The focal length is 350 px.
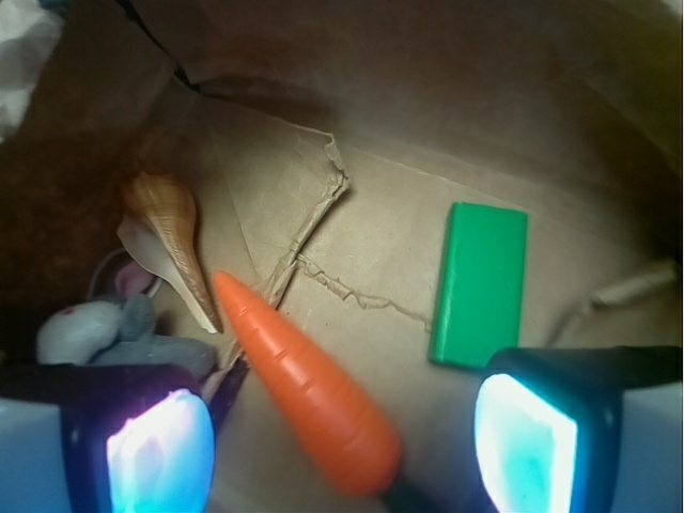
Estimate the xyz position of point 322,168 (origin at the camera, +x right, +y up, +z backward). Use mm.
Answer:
(-1, 42, -157)

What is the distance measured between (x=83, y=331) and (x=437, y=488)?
0.143 meters

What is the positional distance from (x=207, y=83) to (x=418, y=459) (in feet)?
0.636

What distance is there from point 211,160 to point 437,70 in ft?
0.363

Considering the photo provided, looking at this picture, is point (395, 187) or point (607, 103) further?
point (395, 187)

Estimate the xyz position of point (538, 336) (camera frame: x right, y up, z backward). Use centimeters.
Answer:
(8.5, -3.0, -13.7)

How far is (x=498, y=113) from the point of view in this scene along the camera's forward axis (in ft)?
0.466

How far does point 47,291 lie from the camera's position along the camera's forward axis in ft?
0.508

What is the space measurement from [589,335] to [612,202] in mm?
58

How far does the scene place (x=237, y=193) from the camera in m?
0.167

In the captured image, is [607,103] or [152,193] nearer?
[607,103]

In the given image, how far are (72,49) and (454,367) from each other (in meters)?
0.184

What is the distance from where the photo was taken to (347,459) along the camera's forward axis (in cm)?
11.8

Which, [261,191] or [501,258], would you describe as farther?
[261,191]

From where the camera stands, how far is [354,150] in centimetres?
16.5

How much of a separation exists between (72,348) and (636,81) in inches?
8.02

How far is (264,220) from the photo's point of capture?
161 mm

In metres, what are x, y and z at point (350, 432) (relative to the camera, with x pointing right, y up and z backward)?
(0.009, -0.058, -0.119)

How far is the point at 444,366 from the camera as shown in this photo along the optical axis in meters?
0.140

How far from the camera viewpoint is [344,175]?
0.499 feet

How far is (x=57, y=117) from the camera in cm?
12.7
